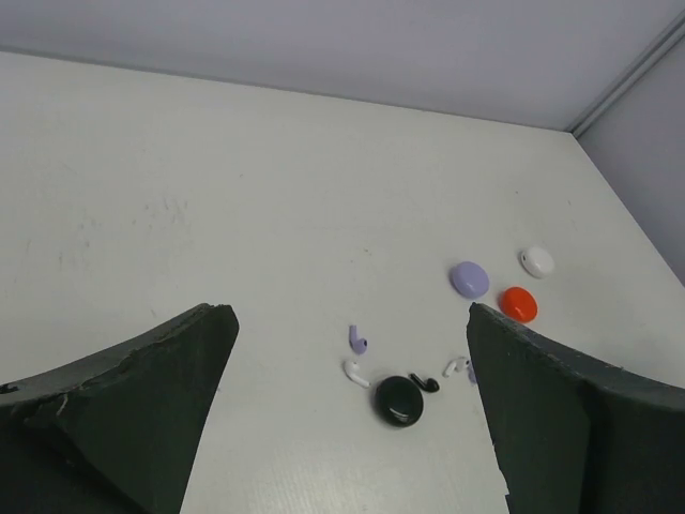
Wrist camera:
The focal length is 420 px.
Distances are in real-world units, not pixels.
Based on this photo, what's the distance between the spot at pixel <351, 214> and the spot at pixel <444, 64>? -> ~35.3 cm.
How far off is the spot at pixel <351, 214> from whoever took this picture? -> ~53.6 cm.
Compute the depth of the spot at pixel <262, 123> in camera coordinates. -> ~56.9 cm.
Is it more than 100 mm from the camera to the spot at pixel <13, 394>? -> No.
